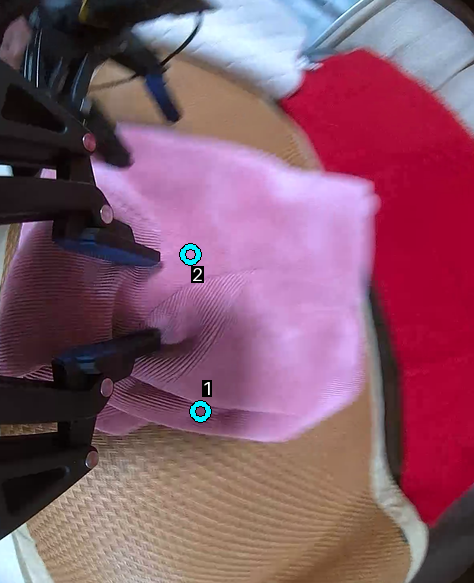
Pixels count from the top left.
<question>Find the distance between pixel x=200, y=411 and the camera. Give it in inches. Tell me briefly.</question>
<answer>About 4 inches from the camera.</answer>
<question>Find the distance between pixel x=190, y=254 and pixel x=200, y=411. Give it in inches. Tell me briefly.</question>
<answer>Close to 3 inches.</answer>
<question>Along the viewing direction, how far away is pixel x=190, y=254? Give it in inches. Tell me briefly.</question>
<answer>The depth is 5 inches.</answer>
